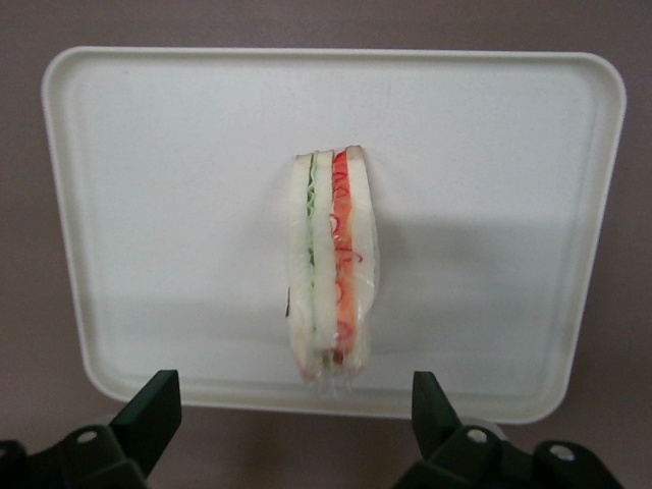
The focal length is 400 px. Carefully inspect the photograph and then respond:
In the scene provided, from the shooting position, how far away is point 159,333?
12.57 inches

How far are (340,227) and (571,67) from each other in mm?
181

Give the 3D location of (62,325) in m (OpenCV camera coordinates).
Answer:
(-0.219, 0.062, 0.324)

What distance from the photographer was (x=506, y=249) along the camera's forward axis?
0.28m

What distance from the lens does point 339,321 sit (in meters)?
0.20

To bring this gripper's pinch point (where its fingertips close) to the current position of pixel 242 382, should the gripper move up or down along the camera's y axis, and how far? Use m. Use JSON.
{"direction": "down", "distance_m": 0.057}

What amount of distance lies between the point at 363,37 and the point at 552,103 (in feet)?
0.43

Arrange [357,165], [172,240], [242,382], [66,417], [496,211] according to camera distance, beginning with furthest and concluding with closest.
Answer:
[66,417], [242,382], [172,240], [496,211], [357,165]

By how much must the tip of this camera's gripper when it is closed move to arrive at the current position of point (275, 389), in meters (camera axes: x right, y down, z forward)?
(-0.032, 0.063, 0.162)

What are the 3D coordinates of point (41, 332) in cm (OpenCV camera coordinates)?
(-23.9, 6.9, 32.7)

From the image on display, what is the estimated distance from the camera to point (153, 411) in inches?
4.96

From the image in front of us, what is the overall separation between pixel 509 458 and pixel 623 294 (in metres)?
0.25

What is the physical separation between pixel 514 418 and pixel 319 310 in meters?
0.21

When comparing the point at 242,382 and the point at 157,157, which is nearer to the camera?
the point at 157,157

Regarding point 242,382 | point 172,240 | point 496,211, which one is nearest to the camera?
point 496,211

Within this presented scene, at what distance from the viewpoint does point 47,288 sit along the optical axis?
31.6 centimetres

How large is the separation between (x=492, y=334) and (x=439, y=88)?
0.18 meters

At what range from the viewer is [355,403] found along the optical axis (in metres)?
0.32

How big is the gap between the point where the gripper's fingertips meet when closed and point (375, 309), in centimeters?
14.6

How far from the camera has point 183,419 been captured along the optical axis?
340mm

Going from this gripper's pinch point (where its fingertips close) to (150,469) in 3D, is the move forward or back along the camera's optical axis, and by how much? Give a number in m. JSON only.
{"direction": "back", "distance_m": 0.042}

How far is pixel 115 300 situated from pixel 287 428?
177 mm

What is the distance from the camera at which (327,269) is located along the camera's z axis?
8.61 inches

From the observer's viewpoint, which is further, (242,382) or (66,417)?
(66,417)

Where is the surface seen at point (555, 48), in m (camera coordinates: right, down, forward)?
(0.144, -0.127, 0.248)

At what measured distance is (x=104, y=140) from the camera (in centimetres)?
28.1

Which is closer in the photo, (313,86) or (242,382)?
(313,86)
